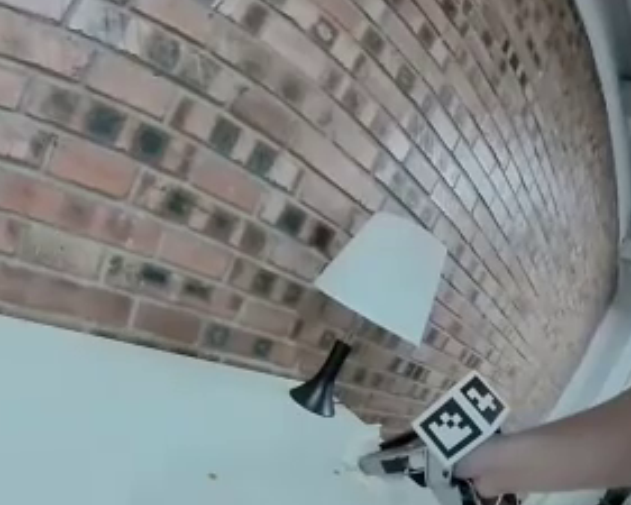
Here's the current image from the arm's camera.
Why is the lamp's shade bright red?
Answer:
It isn't red; the shade is white.
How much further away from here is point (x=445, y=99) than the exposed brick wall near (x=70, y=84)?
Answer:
15.6 inches
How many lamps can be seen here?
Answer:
There is one lamp.
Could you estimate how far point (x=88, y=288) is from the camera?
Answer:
17.2 inches
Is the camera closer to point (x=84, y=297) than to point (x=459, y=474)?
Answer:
no
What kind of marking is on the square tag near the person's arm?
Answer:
It has blocky black-and-white patterns, like a printed marker code.
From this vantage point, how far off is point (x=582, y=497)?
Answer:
76.5 inches
